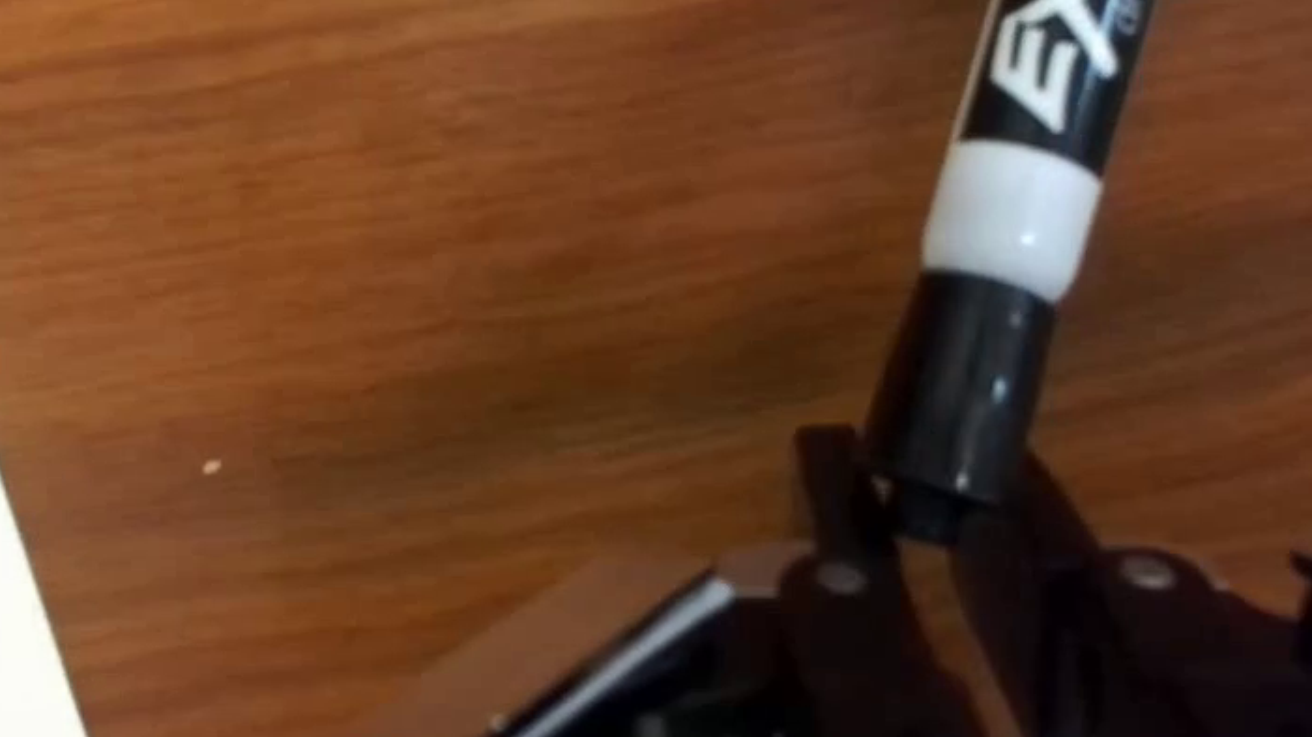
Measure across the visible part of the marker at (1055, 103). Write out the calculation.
Real span ≈ 1.7 cm
Opposite edges: (972, 79), (1117, 122)
Span in the image = √((1117 - 972)² + (122 - 79)²) = 151 px
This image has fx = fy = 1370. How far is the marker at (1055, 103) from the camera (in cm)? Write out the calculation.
Distance = focal length × real span / span in the image = 1370 × 1.7 / 151 = 15.4 cm
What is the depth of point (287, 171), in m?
0.196
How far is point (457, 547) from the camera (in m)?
0.210
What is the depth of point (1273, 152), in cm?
18.6
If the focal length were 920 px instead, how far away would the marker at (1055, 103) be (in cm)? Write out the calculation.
Distance = focal length × real span / span in the image = 920 × 1.7 / 151 = 10.4 cm
